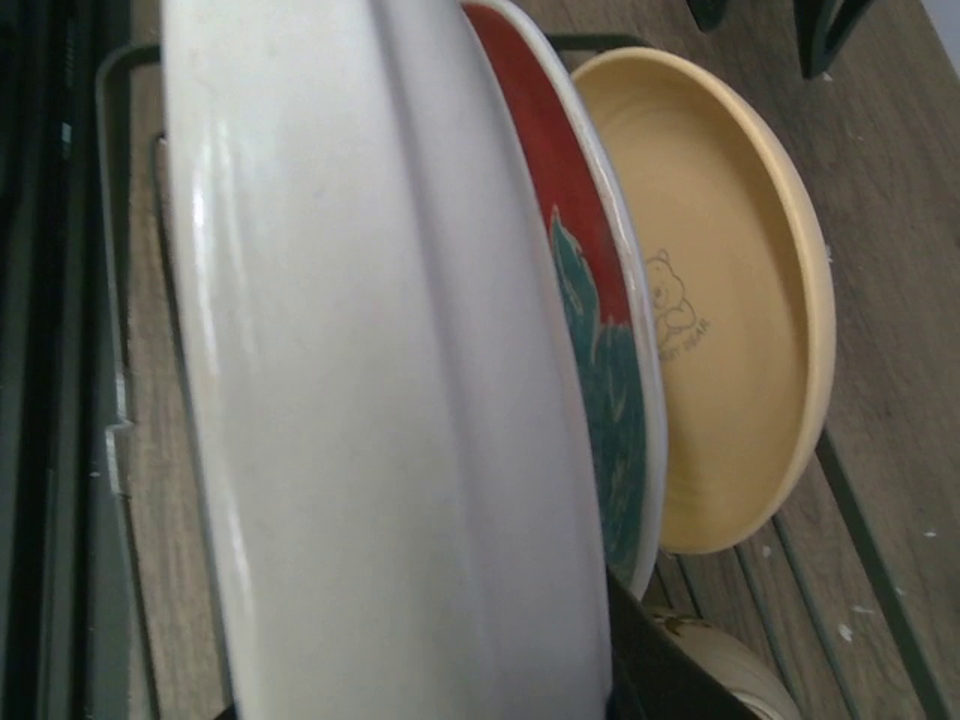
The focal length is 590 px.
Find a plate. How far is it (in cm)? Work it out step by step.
Pixel: (771, 258)
Opposite edges: (680, 58), (767, 519)
Apparent size = √((767 − 680)² + (519 − 58)²) = 469 px
Actual size ≈ 14.6 cm
Depth = focal length × actual size ÷ apparent size = 590 × 14.6 ÷ 469 = 18.4 cm
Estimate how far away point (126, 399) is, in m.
0.282
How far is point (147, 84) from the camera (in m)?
0.341
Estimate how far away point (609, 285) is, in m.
0.114
